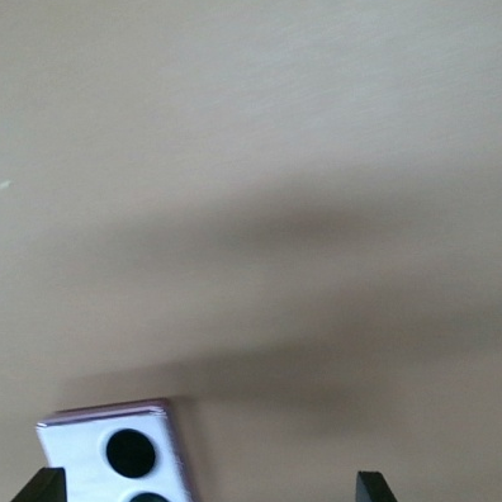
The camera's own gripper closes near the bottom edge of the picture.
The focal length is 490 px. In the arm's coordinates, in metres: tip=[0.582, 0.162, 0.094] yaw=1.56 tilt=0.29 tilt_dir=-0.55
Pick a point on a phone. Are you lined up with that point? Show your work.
Phone: at (119, 451)
Spot straight below the gripper: (252, 352)
Offset right in the image ≈ -0.071 m
Offset up in the image ≈ -0.057 m
Image right, in the arm's axes = (cos(yaw), sin(yaw)) = (cos(1.56), sin(1.56)) = (0.011, 1.000)
Image up, in the arm's axes = (-sin(yaw), cos(yaw)) = (-1.000, 0.011)
Move = offset right · image right + offset up · image up = -0.071 · (0.011, 1.000) + (-0.057) · (-1.000, 0.011) = (0.056, -0.072) m
Goal = tip + move = (0.582, 0.162) + (0.056, -0.072) = (0.638, 0.090) m
Distance to move = √(0.056² + (-0.072)²) = 0.091 m
Lined up (within 0.02 m)? 0.091 ≥ 0.02, so no
